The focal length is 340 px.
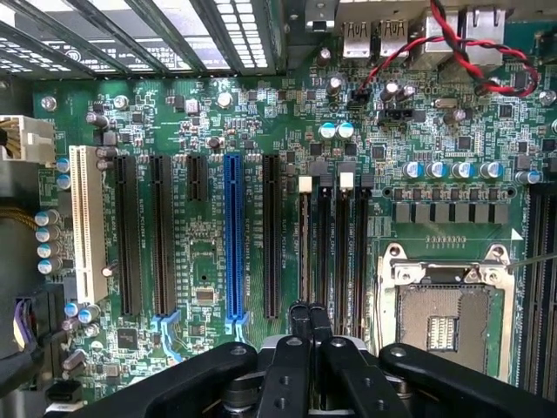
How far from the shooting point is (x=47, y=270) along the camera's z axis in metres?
0.190

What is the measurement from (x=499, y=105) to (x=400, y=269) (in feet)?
0.332

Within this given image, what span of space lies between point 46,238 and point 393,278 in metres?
0.193

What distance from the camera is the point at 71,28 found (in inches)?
5.07

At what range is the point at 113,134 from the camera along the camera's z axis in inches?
7.39

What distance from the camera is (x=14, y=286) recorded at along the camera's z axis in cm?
18.6

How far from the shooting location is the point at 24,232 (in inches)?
7.51

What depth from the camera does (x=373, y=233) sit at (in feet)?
0.617

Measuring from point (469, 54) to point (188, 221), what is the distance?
16.1 cm

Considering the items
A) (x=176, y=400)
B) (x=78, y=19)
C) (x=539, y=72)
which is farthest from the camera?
(x=539, y=72)

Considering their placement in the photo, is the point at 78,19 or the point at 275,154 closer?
the point at 78,19

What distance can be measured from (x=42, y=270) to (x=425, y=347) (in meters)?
0.219

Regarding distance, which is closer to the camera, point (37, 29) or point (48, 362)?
point (37, 29)

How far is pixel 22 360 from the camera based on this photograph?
144mm

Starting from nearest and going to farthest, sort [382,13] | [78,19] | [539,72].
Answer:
[78,19]
[382,13]
[539,72]

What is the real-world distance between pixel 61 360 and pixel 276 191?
16.0 centimetres

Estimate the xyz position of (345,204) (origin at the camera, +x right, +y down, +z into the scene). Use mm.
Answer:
(36, -5, 184)

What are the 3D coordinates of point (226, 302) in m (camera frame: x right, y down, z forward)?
(-0.028, 0.050, 0.190)

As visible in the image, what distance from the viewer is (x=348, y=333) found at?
0.191 m

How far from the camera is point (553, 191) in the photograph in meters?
0.168

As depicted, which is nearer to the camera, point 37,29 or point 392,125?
point 37,29

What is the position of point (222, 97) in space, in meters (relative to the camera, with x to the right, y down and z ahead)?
(-0.030, -0.062, 0.184)

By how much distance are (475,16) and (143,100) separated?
6.57 inches
